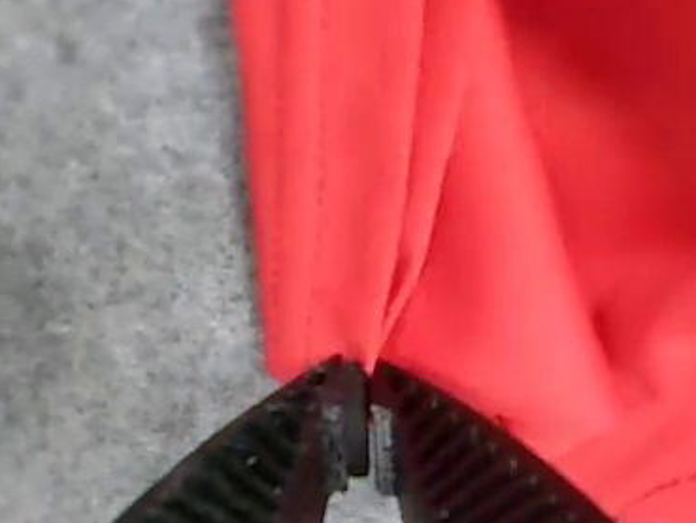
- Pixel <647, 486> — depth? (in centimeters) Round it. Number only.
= 13
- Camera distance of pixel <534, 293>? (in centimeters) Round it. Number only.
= 12
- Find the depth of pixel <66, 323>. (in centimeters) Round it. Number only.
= 14
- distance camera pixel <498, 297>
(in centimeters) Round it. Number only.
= 12
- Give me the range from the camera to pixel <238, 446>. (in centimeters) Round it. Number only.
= 11
